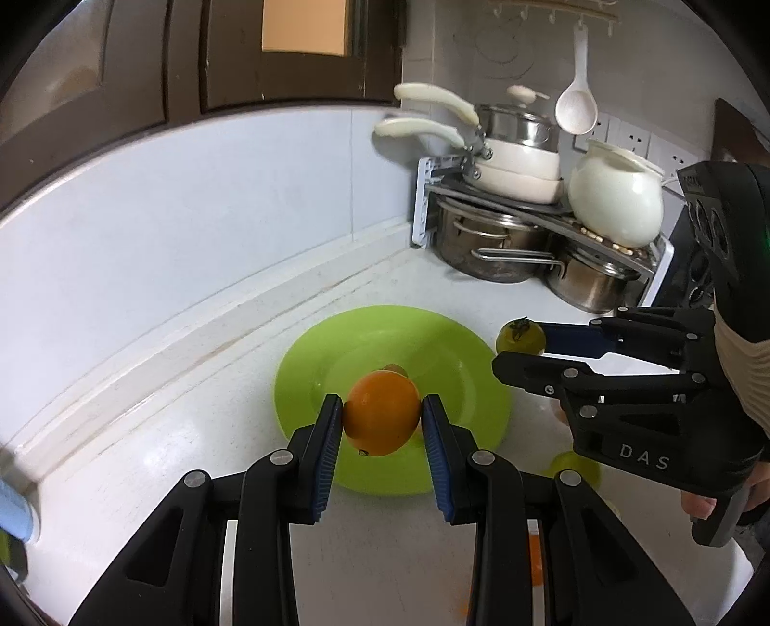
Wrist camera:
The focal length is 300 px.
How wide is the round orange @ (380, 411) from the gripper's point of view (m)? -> I'd put it at 0.036 meters.
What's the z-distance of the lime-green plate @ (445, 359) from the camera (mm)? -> The camera is 309 millimeters from the lime-green plate @ (445, 359).
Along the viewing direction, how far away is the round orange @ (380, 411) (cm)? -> I'd estimate 11.1 centimeters.
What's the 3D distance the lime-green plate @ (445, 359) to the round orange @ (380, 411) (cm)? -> I get 21.0 centimeters.
